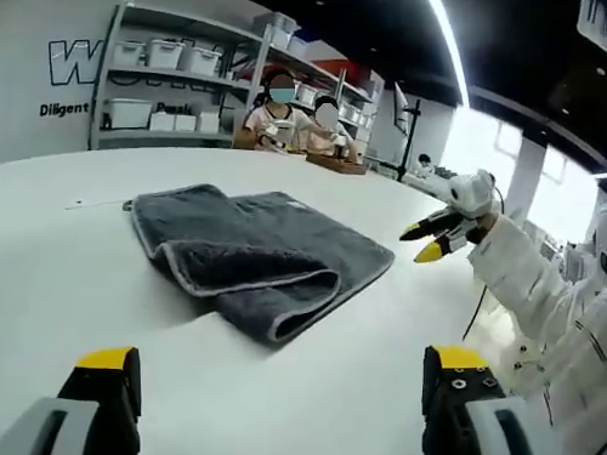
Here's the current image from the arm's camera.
**Question:** The point at x=208, y=124 is how far from the camera?
**Answer:** About 95.6 inches

**Question:** Find the distance between the point at x=396, y=345 and the camera.
**Answer:** About 10.0 inches

**Question:** the depth at the point at x=234, y=336?
**Answer:** About 8.4 inches

**Question:** So how far away from us is the point at x=368, y=256 in this picture?
**Answer:** About 17.2 inches

